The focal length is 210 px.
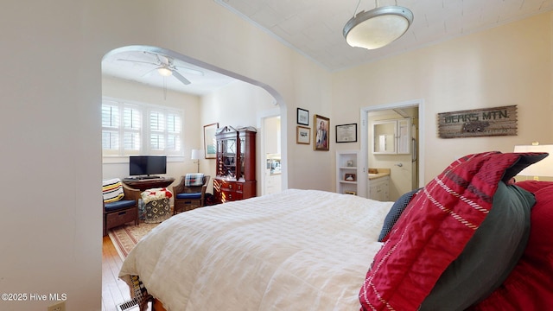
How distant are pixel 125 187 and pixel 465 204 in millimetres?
4700

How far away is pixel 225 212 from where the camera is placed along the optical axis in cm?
156

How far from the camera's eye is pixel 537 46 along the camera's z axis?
2.42 m

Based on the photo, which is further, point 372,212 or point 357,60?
point 357,60

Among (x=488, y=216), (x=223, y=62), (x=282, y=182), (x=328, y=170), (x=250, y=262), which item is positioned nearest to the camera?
(x=488, y=216)

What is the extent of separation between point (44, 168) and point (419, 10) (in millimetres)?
3728

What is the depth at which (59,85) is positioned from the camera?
1335 mm

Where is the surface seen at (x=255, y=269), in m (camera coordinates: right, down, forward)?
(-0.09, 0.47, 0.87)

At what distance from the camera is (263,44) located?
2779mm

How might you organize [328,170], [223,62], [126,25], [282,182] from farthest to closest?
[328,170] → [282,182] → [223,62] → [126,25]

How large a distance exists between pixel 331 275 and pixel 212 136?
16.9 feet

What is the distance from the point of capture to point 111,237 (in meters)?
3.25

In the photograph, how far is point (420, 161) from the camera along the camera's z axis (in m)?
3.19

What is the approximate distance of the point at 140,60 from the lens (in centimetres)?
359

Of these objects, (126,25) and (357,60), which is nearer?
(126,25)

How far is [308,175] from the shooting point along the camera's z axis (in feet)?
11.6

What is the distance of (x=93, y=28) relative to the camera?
1468mm

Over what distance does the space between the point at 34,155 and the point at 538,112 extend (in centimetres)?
468

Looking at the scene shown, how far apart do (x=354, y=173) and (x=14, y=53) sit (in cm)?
416

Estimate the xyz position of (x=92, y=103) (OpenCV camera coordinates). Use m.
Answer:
(-1.28, -0.36, 1.45)

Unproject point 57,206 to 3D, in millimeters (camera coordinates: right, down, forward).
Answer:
(-1393, 322, 1332)

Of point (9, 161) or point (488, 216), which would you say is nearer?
point (488, 216)

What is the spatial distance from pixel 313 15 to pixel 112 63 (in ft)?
11.8
